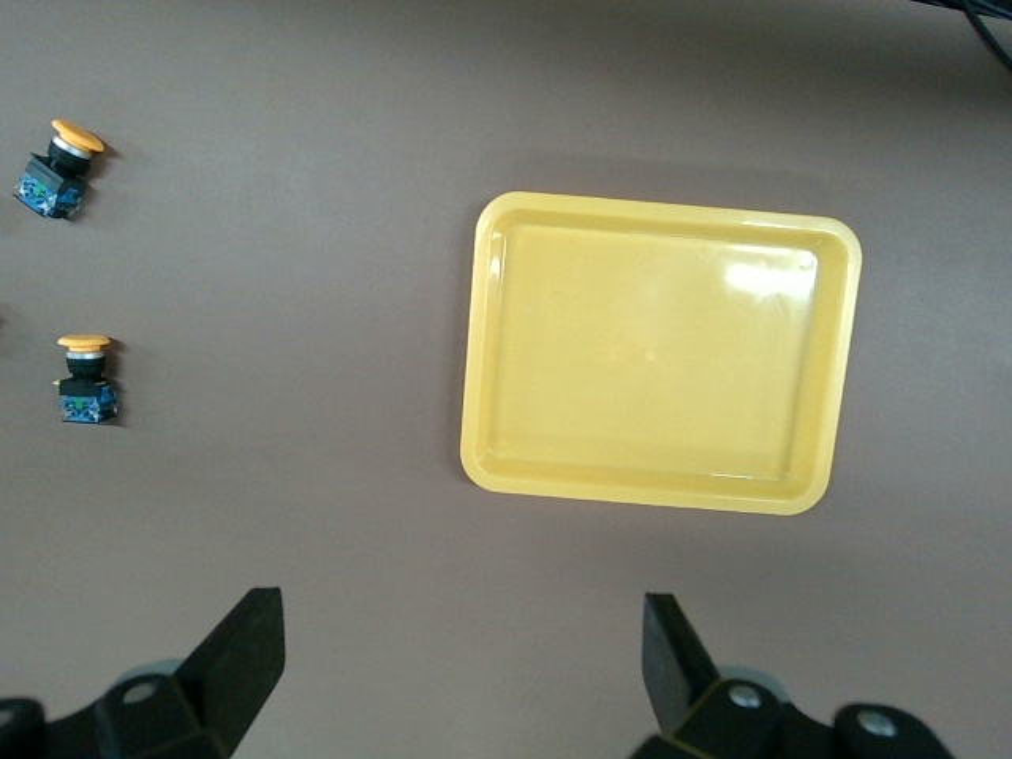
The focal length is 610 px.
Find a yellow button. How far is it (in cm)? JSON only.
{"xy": [79, 138], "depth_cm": 52.3}
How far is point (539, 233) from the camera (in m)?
0.553
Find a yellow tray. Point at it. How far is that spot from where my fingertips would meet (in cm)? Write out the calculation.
Where the fingertips would meet: at (469, 604), depth ≈ 16.4 cm
Yellow tray: at (658, 347), depth ≈ 56.4 cm
Forward = object depth - fingertip depth = 56.4 - 16.4 = 40.0 cm
Right of the fingertips ≈ 14.8 cm
Down from the fingertips ≈ -9.2 cm
Total distance = sqrt(forward^2 + right^2 + down^2) = sqrt(40.0^2 + 14.8^2 + (-9.2)^2) = 43.6 cm
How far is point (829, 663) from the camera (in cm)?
59.9
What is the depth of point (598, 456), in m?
0.578
